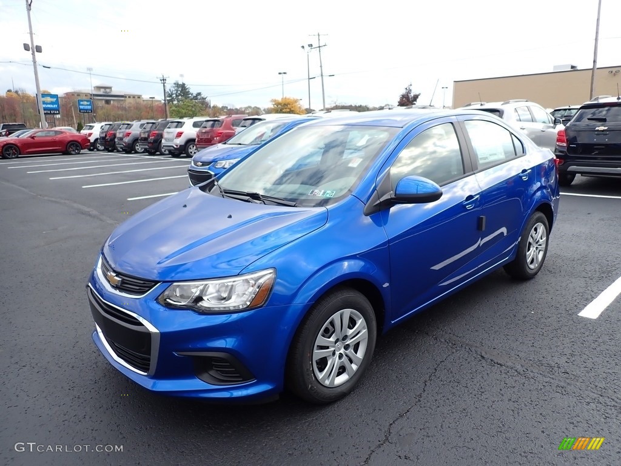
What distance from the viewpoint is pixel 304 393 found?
8.55 feet

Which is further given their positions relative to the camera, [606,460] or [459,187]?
[459,187]

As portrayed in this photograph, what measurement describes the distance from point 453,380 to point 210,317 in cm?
162

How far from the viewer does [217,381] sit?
2416 millimetres

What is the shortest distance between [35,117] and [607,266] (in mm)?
69990

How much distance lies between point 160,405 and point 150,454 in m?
0.42

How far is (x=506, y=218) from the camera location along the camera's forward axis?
3.96m

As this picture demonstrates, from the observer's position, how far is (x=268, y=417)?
8.78ft

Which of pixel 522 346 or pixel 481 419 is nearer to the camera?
pixel 481 419

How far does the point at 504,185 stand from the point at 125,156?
21.8m

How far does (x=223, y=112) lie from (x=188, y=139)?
189 feet

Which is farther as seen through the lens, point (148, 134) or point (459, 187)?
point (148, 134)

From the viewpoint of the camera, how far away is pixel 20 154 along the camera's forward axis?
2452 centimetres

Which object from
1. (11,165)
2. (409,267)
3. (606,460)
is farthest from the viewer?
(11,165)

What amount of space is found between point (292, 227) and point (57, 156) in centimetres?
2590

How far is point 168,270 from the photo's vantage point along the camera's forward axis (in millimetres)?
2441

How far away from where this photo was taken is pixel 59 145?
2550cm

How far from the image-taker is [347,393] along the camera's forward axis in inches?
111

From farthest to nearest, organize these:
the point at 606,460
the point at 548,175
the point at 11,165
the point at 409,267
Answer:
the point at 11,165 > the point at 548,175 > the point at 409,267 > the point at 606,460

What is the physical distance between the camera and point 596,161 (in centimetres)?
847

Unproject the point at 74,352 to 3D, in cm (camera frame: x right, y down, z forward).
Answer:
(-170, 86, 343)

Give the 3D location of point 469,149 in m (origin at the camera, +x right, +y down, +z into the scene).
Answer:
(1.26, -0.66, 3.78)

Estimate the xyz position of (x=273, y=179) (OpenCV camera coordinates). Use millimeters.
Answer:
(-272, -393, 3539)
